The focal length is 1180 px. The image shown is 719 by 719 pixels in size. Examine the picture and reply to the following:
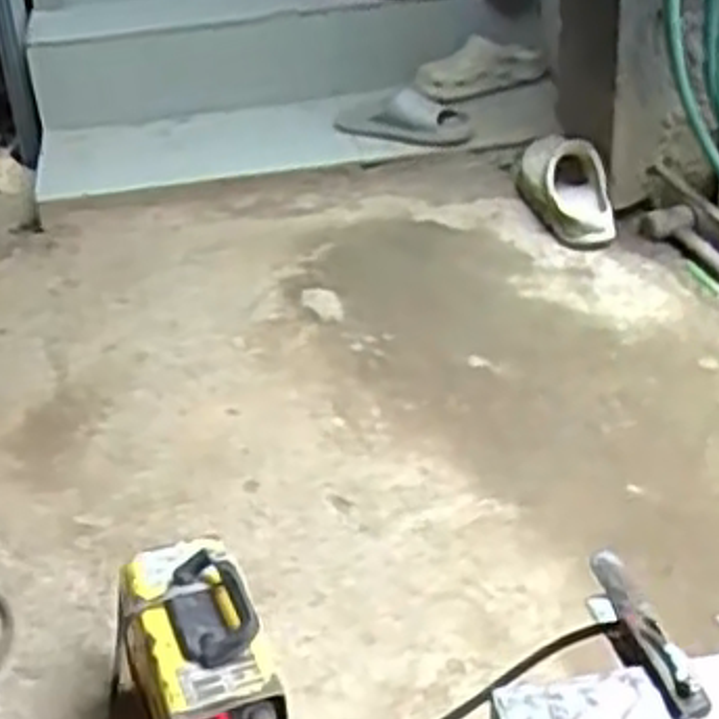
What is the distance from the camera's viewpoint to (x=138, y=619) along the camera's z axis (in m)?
1.087

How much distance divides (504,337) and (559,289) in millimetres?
163

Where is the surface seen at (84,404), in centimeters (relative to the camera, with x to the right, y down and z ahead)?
(-38.2, 6.2, 163.8)

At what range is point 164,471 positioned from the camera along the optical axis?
1540 millimetres

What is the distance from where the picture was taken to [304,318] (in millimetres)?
1874

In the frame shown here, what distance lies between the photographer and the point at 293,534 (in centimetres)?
144.7

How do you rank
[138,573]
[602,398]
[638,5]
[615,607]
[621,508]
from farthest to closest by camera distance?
[638,5] → [602,398] → [621,508] → [138,573] → [615,607]

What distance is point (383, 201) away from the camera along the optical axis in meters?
2.140

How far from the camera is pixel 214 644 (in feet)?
3.415

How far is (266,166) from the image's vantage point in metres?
2.162

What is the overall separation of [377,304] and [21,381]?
563 mm

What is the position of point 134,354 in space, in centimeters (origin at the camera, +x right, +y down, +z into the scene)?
(-33.7, -0.8, 176.8)

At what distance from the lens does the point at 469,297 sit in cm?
189.1

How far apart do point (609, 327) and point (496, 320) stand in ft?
0.567

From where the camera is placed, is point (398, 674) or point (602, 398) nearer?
point (398, 674)

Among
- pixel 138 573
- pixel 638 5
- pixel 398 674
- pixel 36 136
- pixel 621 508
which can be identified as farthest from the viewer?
pixel 36 136

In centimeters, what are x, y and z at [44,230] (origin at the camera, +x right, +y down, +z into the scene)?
(-54.0, -22.1, 202.4)

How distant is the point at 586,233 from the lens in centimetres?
198.8

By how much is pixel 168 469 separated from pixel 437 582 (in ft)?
1.303

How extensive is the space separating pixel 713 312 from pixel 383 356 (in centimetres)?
54.3

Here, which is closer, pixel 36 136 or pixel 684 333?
pixel 684 333

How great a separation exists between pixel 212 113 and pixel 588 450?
120.7cm
